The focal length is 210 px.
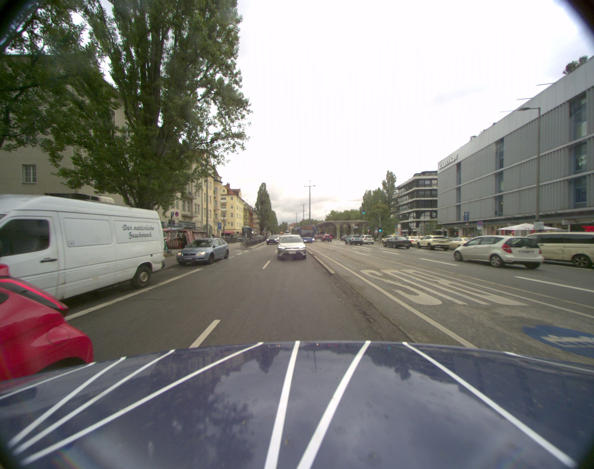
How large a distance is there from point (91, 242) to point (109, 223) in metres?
0.75

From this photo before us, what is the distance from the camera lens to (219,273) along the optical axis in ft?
31.5

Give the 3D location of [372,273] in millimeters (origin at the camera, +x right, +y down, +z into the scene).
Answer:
(2960, 1450, 8318)

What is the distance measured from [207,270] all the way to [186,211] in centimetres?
3725

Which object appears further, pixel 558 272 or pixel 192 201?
pixel 192 201

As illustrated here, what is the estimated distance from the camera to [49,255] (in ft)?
13.3

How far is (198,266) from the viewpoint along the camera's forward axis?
1154 cm

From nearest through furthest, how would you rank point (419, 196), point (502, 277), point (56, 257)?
point (56, 257)
point (502, 277)
point (419, 196)

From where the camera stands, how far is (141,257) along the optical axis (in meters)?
6.46

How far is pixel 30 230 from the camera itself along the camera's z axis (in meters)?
3.98

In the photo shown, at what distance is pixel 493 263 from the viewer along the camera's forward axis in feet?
33.9

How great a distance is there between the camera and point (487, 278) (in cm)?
807

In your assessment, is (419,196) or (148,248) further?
(419,196)

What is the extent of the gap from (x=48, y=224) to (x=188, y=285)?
152 inches

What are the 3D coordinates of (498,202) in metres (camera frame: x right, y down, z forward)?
(34.83, -6.01, 36.27)

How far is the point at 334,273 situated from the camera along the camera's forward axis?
8.43m

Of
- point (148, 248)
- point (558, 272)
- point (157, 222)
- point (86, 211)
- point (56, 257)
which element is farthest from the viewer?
point (558, 272)

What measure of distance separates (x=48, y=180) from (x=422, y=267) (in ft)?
106

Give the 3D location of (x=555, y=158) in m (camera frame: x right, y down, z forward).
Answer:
(32.33, -9.81, 26.24)

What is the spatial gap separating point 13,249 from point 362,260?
501 inches

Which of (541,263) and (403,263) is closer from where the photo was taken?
(541,263)

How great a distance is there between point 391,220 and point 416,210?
2691cm

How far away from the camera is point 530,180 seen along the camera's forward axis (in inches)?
1163
